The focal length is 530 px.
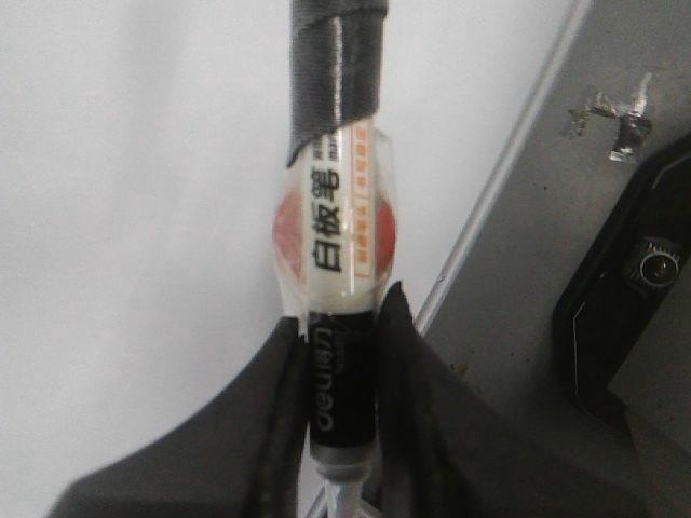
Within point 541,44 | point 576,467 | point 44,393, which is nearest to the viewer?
point 576,467

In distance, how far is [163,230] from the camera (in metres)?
0.23

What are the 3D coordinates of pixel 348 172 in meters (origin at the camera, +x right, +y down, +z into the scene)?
(0.000, -0.013, 0.110)

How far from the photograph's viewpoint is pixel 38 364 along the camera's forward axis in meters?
0.23

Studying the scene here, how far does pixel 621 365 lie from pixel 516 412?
0.27m

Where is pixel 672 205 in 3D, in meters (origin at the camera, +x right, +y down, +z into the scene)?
(0.502, -0.045, 0.824)

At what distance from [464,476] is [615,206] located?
1.00 m

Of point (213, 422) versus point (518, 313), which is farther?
point (518, 313)

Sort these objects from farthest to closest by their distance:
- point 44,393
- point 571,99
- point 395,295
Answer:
point 571,99, point 44,393, point 395,295

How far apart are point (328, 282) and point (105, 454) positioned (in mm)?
219

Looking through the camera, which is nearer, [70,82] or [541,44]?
[70,82]

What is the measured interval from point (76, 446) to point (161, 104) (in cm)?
17.0

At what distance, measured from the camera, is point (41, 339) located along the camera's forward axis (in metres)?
0.22

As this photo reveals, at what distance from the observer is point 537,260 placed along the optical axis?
100.3 centimetres

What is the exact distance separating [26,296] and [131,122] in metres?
0.08

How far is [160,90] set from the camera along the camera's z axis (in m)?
0.21

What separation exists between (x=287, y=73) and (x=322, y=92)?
5.42 inches

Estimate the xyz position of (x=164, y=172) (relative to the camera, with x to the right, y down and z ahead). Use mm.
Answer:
(-76, -26, 221)

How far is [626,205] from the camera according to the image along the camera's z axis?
3.007 ft

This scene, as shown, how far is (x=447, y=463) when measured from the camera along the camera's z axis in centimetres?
7.2

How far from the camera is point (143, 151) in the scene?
21.2 centimetres

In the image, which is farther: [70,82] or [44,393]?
[44,393]

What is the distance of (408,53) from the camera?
270mm
